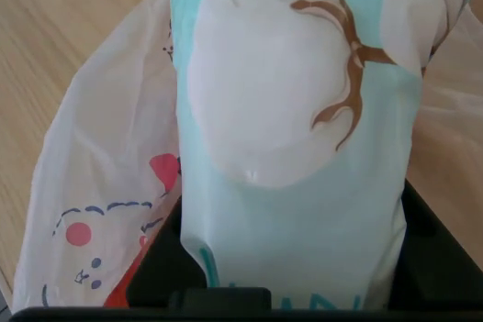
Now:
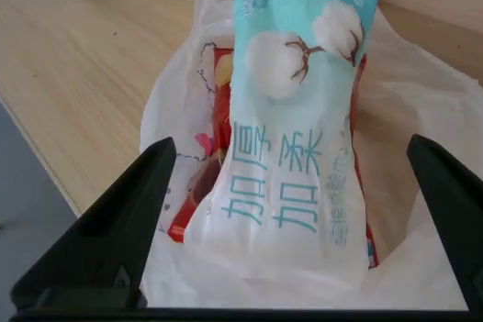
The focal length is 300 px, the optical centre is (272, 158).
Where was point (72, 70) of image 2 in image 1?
[1, 28]
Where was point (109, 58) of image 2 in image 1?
[55, 14]
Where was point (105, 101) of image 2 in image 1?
[43, 79]
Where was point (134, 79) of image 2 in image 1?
[87, 48]
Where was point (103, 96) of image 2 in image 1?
[41, 71]
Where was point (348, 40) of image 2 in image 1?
moved
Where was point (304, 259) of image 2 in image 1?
out of view
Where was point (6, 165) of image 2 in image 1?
out of view
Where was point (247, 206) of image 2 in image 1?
out of view
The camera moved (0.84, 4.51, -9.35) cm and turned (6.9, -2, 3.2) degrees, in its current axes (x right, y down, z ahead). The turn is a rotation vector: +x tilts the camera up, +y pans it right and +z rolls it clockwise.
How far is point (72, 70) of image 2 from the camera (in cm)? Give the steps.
In image 1: (1, 28)
Lens distortion: small
Without the rotation = (1, 28) rotated by (-6.9, 2, -3.2) degrees = (24, 86)
Shift in x = 24 - 72 = -48 px
Pixels from centre = 24 - 272 = -248 px
Depth = (focal length * move right - pixels from centre * move ahead) / shift = (300 * 0.84 - (-248) * (-9.35)) / (-48) = (252 - 2318.8) / (-48) = -2066.8 / (-48) = 43.1 cm
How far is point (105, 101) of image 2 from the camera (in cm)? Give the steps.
In image 1: (43, 79)
Lens distortion: small
Without the rotation = (43, 79) rotated by (-6.9, 2, -3.2) degrees = (61, 130)
Shift in x = 61 - 105 = -44 px
Pixels from centre = 61 - 272 = -211 px
Depth = (focal length * move right - pixels from centre * move ahead) / shift = (300 * 0.84 - (-211) * (-9.35)) / (-44) = (252 - 1972.85) / (-44) = -1720.85 / (-44) = 39.1 cm
